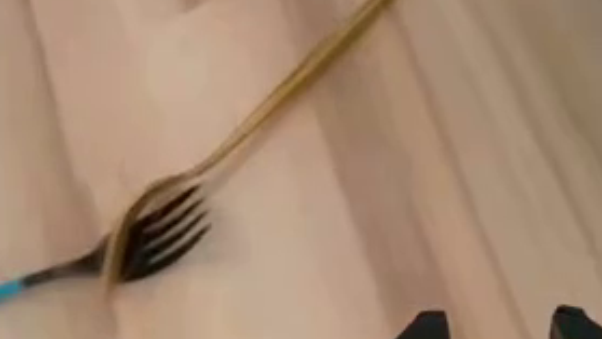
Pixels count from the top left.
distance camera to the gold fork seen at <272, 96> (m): 0.33
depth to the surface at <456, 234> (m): 0.29
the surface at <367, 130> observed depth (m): 0.31
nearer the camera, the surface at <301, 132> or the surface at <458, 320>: surface at <458, 320>
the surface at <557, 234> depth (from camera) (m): 0.28
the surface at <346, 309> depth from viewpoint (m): 0.29
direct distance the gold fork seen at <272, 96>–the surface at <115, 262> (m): 0.10
